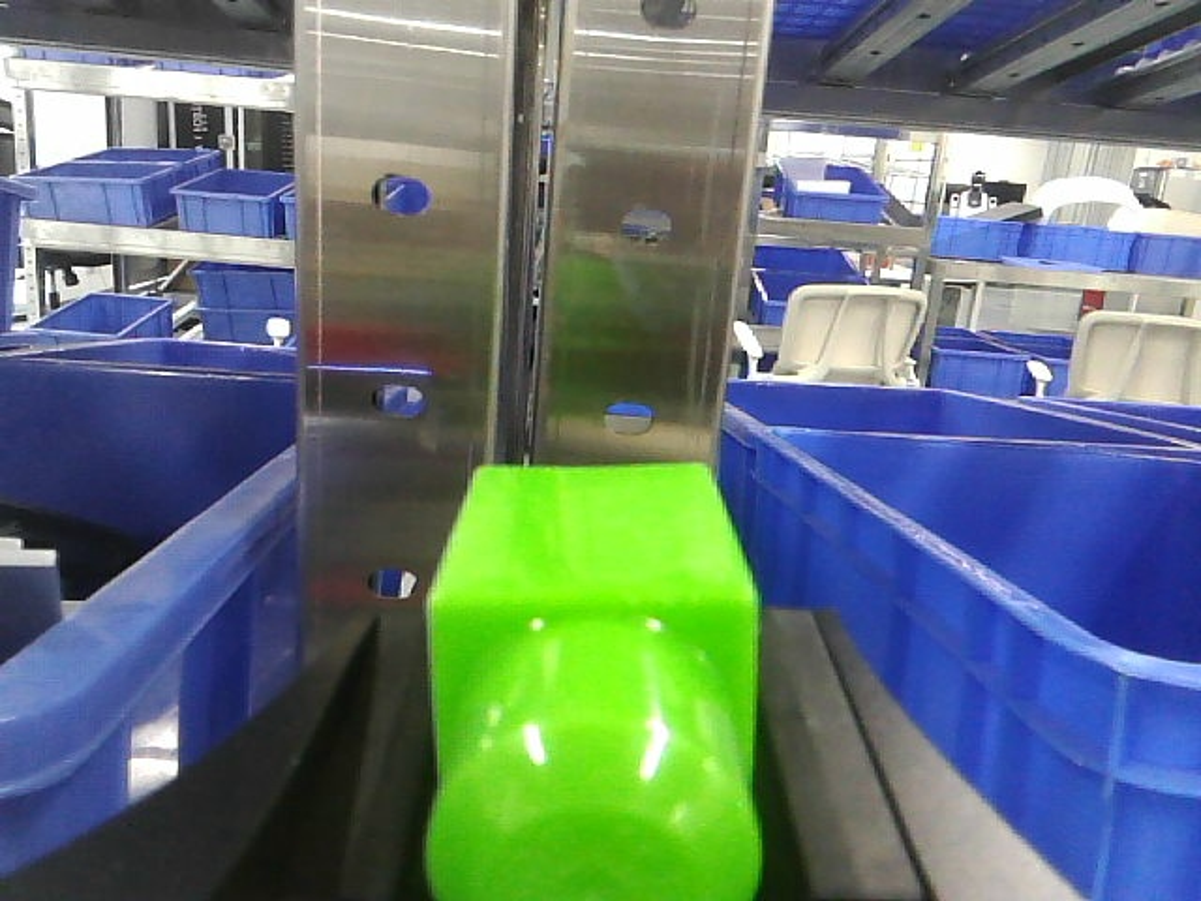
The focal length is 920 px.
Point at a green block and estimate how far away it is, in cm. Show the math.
Location: (593, 605)
Edges: (434, 682), (755, 682)
Apparent size = 755 - 434 = 321 px
Physical size ≈ 3.1 cm
Distance = focal length * physical size / apparent size = 920 * 3.1 / 321 = 8.9 cm
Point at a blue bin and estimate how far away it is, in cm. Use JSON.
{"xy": [1019, 599], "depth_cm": 26.7}
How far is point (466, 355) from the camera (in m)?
0.224
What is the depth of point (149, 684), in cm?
20.8
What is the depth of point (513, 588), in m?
0.090
